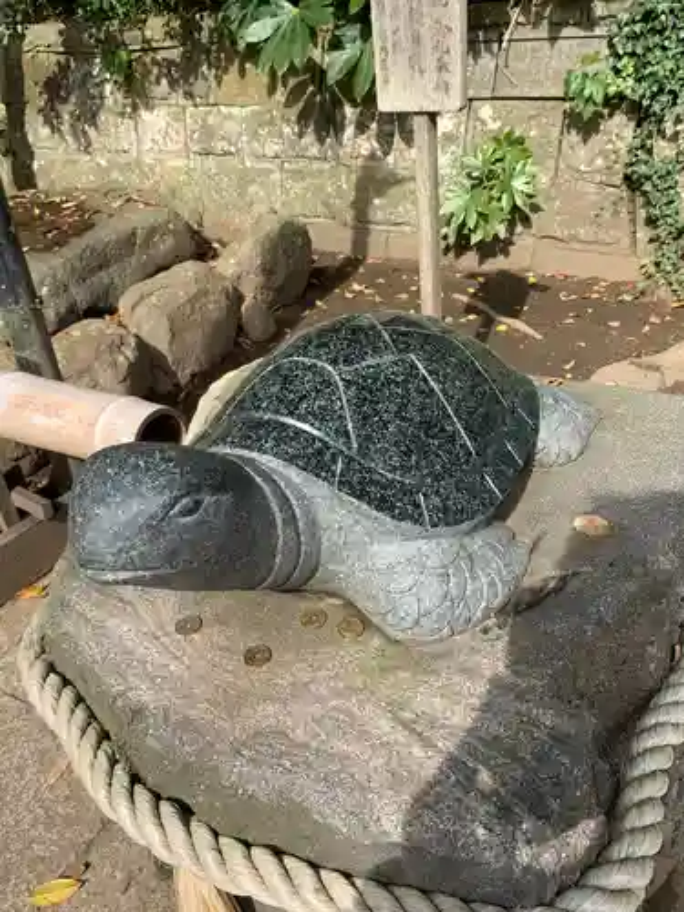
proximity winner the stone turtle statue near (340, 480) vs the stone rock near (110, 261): The stone turtle statue
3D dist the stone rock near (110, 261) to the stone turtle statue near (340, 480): 1.421 meters
